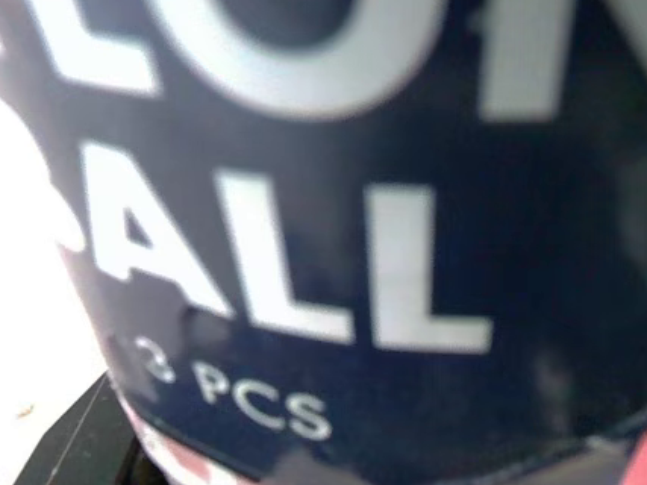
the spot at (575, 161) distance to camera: 3.4 cm
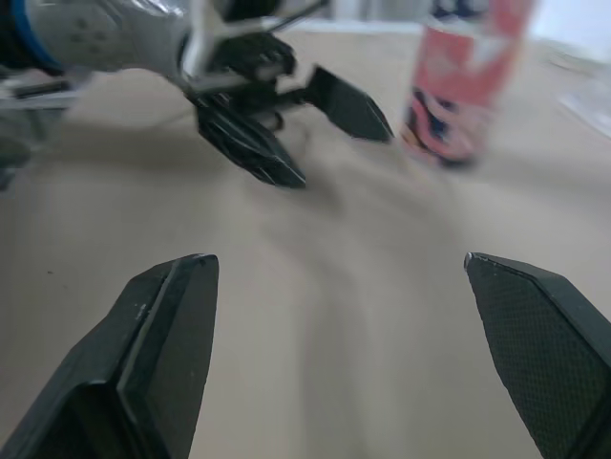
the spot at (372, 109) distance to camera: 23.7 cm
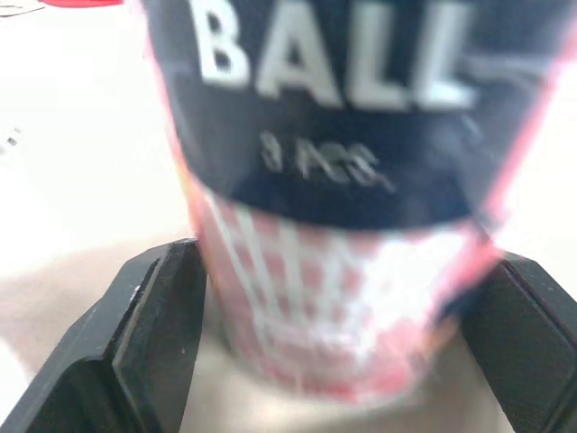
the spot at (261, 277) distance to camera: 6.1 cm
